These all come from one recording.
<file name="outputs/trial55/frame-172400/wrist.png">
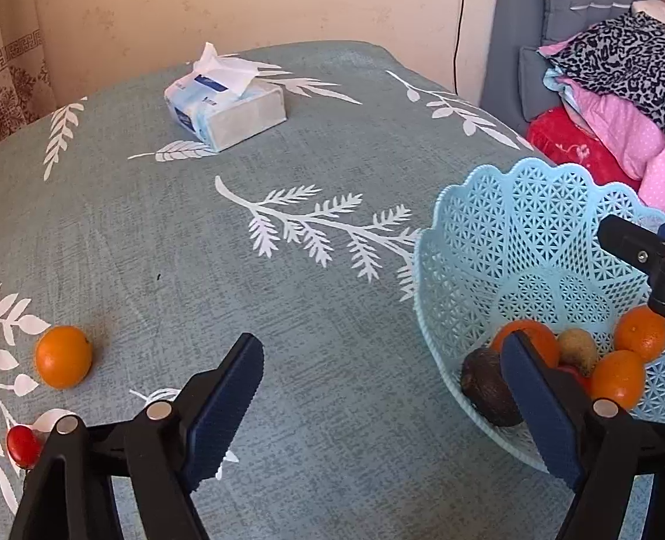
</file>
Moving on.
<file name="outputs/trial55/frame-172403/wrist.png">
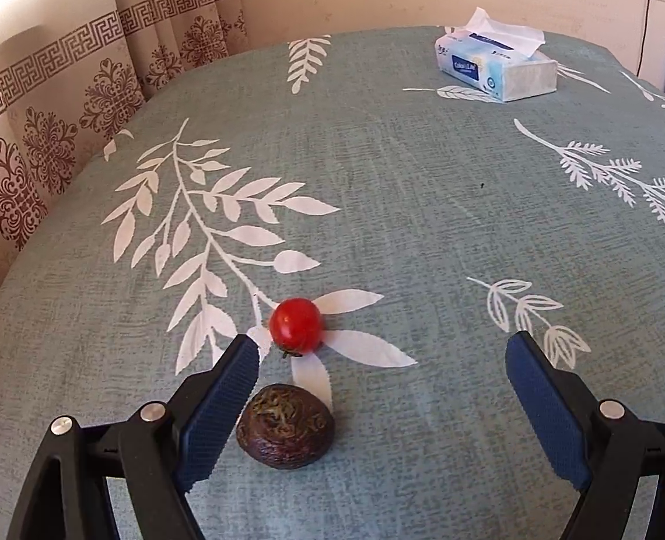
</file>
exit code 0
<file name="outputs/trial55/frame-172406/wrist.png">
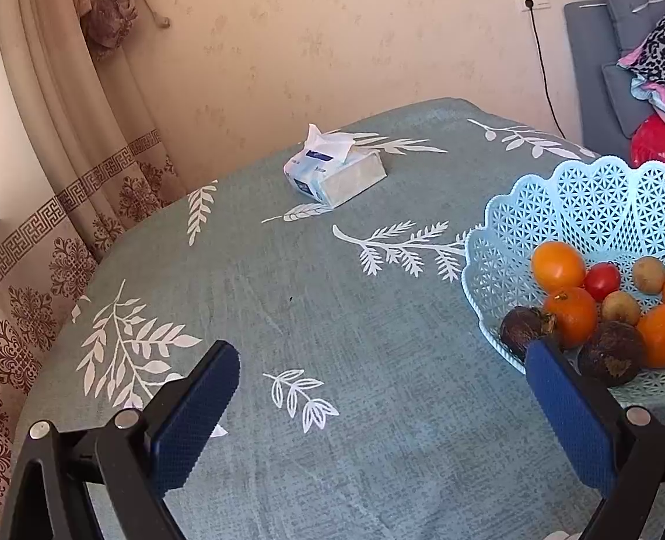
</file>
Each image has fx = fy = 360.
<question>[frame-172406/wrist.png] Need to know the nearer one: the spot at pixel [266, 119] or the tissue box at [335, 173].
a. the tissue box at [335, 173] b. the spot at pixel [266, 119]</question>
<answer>a. the tissue box at [335, 173]</answer>
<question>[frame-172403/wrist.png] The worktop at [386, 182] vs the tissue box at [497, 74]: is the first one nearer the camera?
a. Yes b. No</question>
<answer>a. Yes</answer>
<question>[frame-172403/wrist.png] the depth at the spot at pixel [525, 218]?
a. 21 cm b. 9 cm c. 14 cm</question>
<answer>a. 21 cm</answer>
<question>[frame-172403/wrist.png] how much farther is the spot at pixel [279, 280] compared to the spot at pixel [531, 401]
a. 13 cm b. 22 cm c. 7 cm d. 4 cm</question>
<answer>a. 13 cm</answer>
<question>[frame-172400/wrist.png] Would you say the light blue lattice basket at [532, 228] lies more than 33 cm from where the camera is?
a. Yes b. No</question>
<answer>b. No</answer>
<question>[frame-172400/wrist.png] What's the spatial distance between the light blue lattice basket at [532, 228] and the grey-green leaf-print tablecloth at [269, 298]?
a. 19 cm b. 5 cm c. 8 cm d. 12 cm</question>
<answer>a. 19 cm</answer>
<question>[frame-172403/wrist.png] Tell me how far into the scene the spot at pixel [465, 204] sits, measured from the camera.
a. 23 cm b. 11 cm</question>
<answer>a. 23 cm</answer>
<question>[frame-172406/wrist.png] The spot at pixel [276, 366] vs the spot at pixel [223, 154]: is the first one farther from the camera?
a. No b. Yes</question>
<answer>a. No</answer>
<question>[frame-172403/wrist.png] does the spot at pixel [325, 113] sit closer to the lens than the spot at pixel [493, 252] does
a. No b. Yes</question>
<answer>a. No</answer>
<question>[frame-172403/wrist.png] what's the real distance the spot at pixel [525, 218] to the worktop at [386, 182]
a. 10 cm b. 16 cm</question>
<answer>a. 10 cm</answer>
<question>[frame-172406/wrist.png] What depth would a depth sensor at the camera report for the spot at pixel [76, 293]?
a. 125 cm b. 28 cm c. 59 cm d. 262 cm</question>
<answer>c. 59 cm</answer>
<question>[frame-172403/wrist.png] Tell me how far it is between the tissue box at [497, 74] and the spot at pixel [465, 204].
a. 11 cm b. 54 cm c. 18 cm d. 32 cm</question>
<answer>c. 18 cm</answer>
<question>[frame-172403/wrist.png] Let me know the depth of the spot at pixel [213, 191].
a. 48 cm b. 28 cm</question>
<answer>b. 28 cm</answer>
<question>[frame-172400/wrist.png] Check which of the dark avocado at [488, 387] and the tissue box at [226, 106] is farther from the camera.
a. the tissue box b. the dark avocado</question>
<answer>a. the tissue box</answer>
